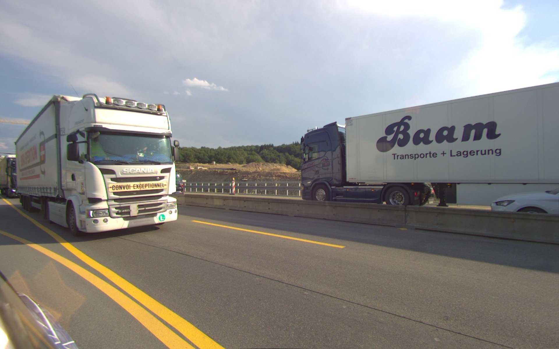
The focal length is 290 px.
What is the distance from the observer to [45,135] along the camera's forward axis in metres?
9.98

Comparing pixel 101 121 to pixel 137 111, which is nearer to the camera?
pixel 101 121

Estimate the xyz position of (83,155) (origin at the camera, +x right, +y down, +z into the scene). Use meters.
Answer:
(-5.44, -0.51, 8.23)

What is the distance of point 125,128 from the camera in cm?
786

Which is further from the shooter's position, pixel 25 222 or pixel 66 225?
pixel 25 222

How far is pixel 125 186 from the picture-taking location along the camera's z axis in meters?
7.75

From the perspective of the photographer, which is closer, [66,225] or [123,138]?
[66,225]

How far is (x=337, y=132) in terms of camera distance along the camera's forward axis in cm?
1371

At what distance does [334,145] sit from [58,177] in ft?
35.3

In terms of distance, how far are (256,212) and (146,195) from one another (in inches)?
189

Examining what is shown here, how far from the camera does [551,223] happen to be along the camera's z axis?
577 cm

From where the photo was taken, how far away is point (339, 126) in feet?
44.9

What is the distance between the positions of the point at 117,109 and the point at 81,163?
1.63 m

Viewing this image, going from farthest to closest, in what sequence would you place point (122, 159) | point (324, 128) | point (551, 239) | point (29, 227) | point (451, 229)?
point (324, 128), point (29, 227), point (122, 159), point (451, 229), point (551, 239)

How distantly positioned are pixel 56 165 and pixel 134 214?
3.59 meters

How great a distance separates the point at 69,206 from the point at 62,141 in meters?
2.01

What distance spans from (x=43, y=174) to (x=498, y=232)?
13909mm

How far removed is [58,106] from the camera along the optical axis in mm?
9143

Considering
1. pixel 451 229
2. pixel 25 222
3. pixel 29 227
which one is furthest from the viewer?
pixel 25 222

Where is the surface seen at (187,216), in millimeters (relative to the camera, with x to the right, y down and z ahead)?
(-3462, 1646, 11501)

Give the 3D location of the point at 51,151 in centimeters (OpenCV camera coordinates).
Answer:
(-715, -68, 930)

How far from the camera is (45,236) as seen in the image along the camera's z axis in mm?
7887

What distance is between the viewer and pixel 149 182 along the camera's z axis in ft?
26.9
